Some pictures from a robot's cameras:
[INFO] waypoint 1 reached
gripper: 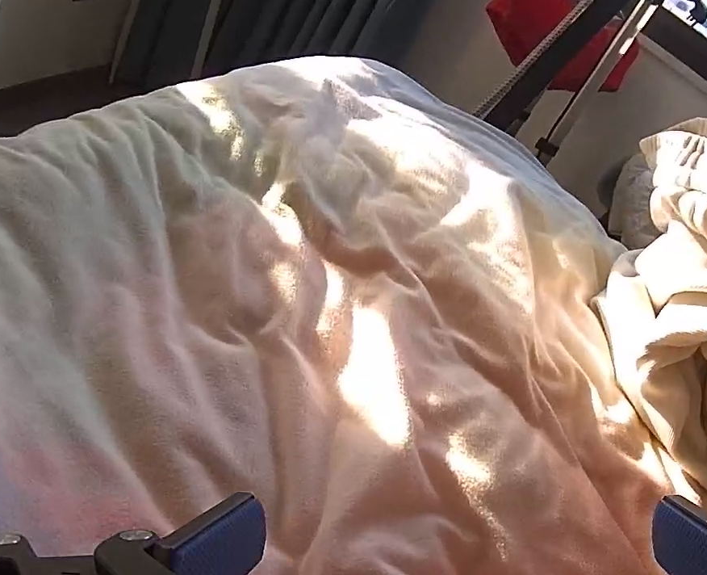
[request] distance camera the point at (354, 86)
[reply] Approximately 52.8 centimetres.
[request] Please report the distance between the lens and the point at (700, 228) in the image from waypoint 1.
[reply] Approximately 33.6 centimetres.
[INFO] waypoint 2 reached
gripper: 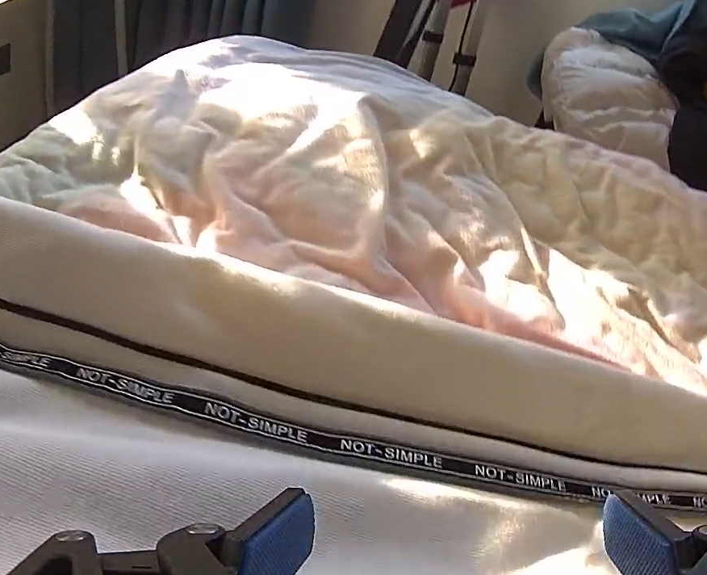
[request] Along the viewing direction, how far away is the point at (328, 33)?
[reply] Approximately 166.5 centimetres.
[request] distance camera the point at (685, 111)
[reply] Approximately 104.3 centimetres.
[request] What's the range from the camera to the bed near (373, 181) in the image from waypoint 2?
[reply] Approximately 43.0 centimetres.
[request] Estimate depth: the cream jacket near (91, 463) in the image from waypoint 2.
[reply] Approximately 18.6 centimetres.
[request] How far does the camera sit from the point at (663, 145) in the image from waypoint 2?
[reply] Approximately 99.9 centimetres.
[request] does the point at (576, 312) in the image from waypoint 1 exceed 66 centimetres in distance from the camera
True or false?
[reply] False.
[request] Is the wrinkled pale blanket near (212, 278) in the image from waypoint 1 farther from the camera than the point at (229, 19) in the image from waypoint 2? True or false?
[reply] False.
